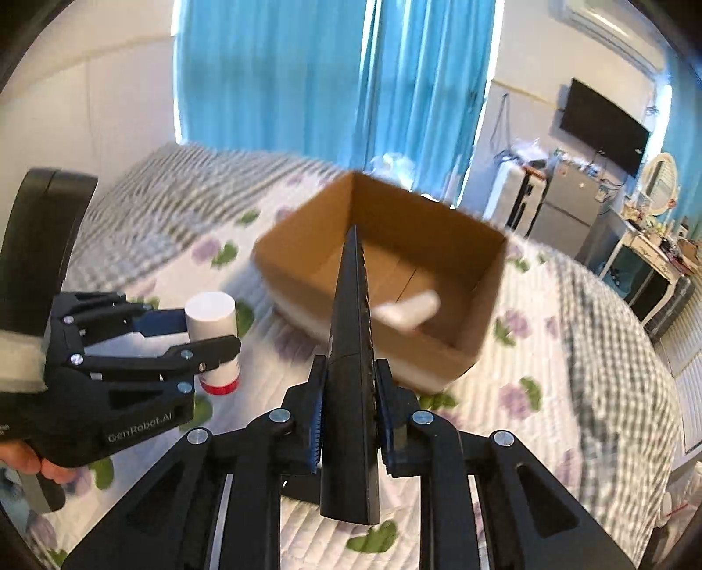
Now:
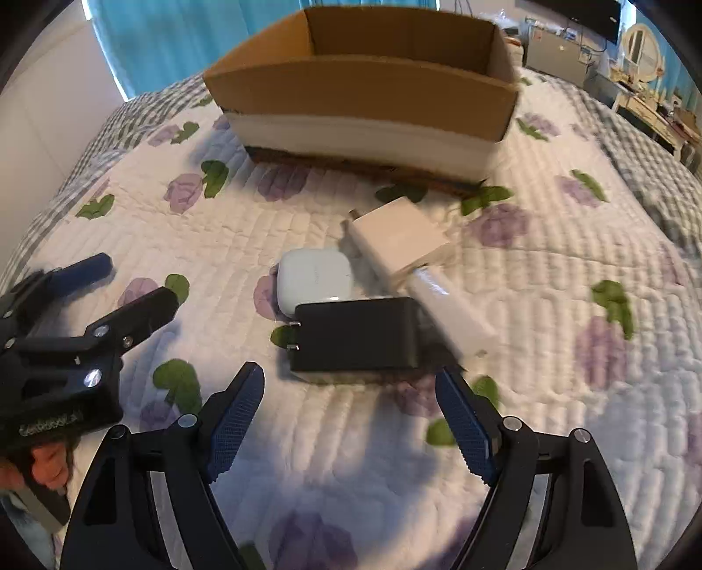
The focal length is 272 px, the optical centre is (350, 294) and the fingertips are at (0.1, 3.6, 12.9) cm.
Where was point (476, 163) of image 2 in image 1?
[436, 386]
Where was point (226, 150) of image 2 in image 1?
[255, 294]
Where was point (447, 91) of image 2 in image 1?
[428, 355]
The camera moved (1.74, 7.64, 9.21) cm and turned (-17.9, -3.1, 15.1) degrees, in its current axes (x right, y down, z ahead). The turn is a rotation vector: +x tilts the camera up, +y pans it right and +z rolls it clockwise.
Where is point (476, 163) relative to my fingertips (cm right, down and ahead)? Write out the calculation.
Same point in image 1: (436, 386)
Lens distortion: too large to triangulate
Depth ≈ 15.5 cm
Right of the camera ≈ 8.6 cm
Down from the camera ≈ -9.0 cm
Offset = (right, down, depth) - fingertips = (8.6, -9.0, 15.5) - (0.1, 3.6, 12.9) = (8.5, -12.6, 2.6) cm
Is that point where the fingertips would close? no
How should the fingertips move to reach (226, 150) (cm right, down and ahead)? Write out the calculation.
Same point in image 1: (255, 294)
Lens distortion: too large to triangulate
Depth ≈ 22.9 cm
Right of the camera ≈ -12.8 cm
Down from the camera ≈ -14.9 cm
Offset = (right, down, depth) - fingertips = (-12.8, -14.9, 22.9) - (0.1, 3.6, 12.9) = (-12.9, -18.5, 10.0) cm
Is that point where the fingertips would close? no
